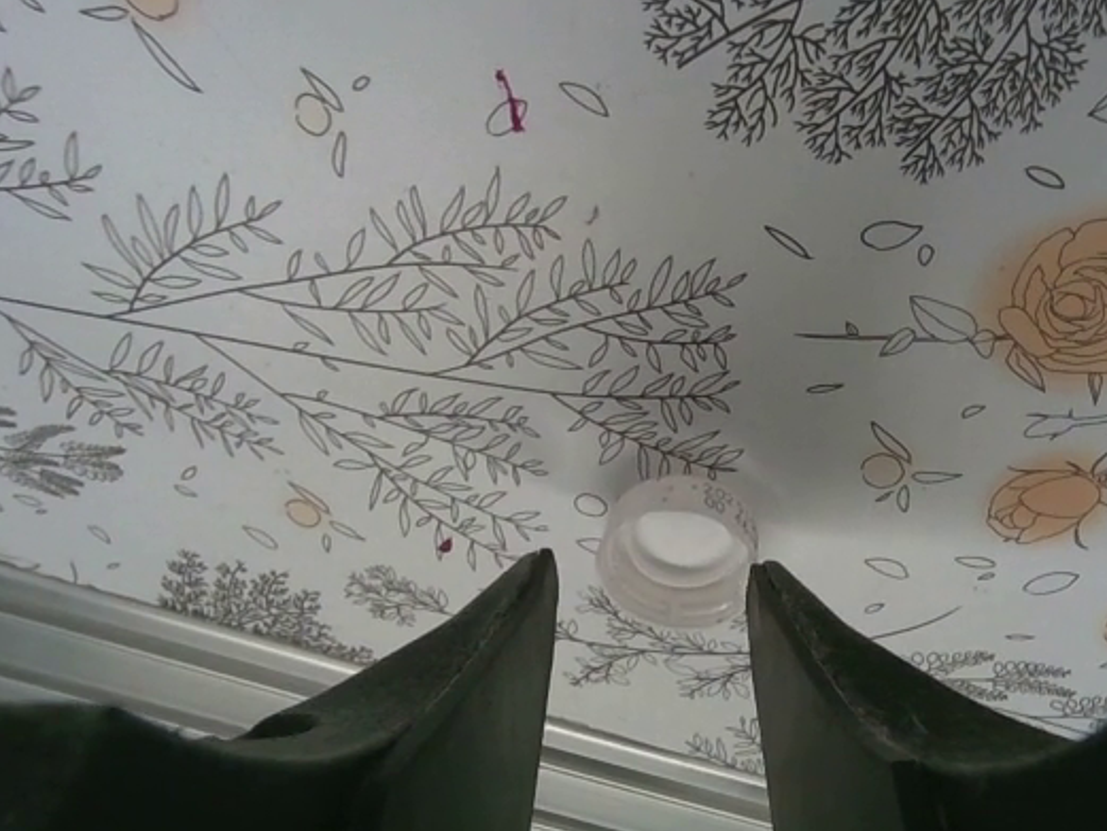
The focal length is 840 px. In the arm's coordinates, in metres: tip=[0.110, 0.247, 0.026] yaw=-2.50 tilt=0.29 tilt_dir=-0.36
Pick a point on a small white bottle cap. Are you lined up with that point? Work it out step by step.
Small white bottle cap: at (676, 553)
Where the gripper would land: (662, 518)
Gap right in the image ≈ 0.003 m
Gap up in the image ≈ -0.008 m
Image right, in the arm's axes = (cos(yaw), sin(yaw)) = (cos(-2.50), sin(-2.50)) = (-0.801, -0.598)
Image up, in the arm's axes = (-sin(yaw), cos(yaw)) = (0.598, -0.801)
Move = gap right · image right + gap up · image up = 0.003 · (-0.801, -0.598) + (-0.008) · (0.598, -0.801) = (-0.007, 0.005) m
Goal = tip + move = (0.110, 0.247) + (-0.007, 0.005) = (0.103, 0.252) m
Distance to move = √((-0.007)² + 0.005²) = 0.009 m
Lined up (within 0.02 m)? 0.009 < 0.02, so yes
